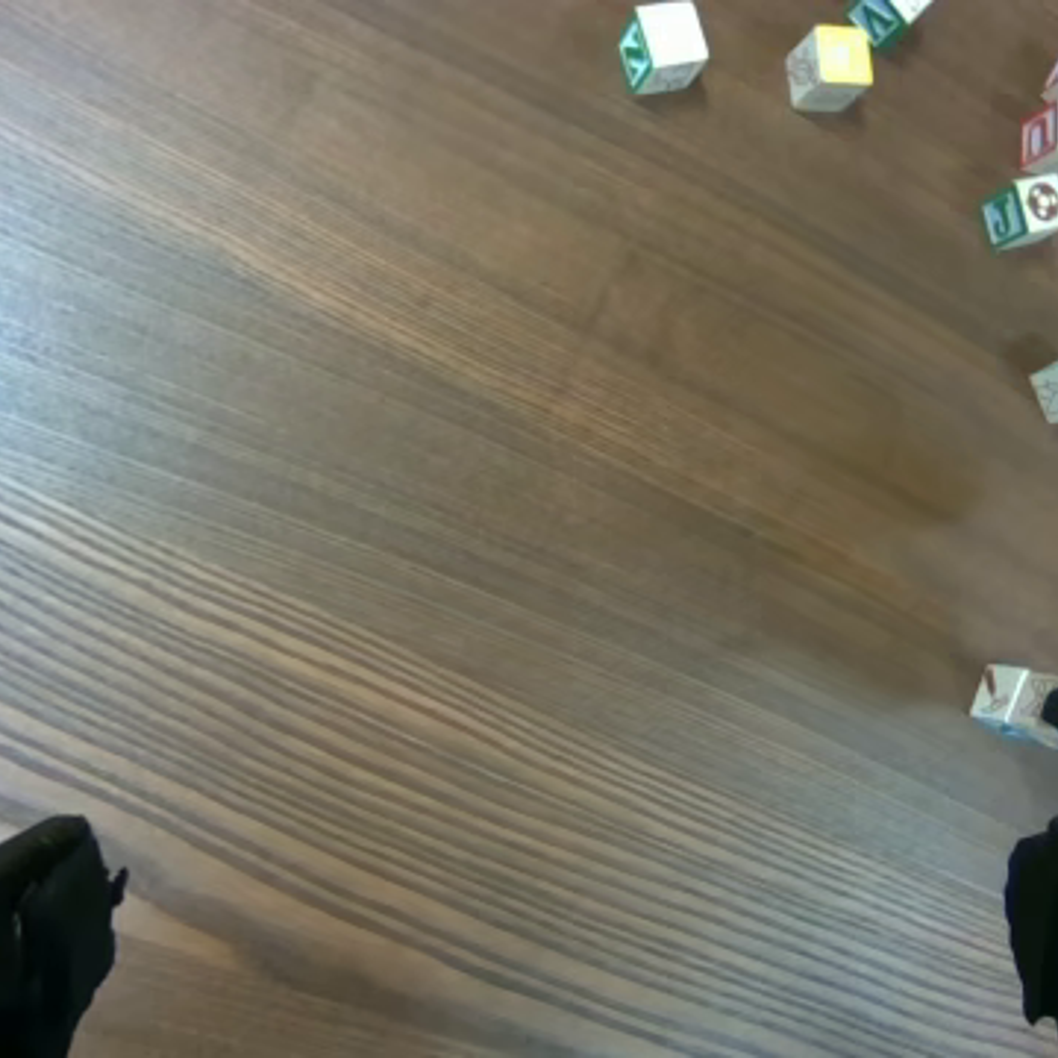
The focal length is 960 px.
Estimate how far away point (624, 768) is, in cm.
44.9
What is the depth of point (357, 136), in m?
0.437
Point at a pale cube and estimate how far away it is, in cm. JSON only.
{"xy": [662, 45], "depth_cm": 45.3}
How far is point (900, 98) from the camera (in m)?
0.526
